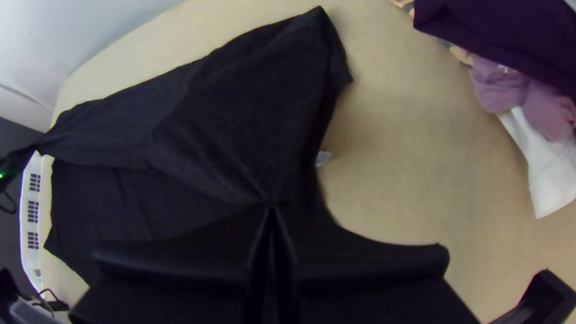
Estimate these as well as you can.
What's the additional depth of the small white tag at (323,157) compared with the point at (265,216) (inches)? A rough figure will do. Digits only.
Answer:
6
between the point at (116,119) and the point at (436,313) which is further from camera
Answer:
point at (116,119)
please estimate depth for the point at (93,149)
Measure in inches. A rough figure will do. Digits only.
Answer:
13
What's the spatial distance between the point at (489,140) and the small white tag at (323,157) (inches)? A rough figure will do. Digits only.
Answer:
6
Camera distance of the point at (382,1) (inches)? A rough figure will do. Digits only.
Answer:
9
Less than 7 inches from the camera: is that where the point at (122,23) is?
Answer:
No.
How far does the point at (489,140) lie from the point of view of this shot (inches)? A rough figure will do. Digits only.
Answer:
7
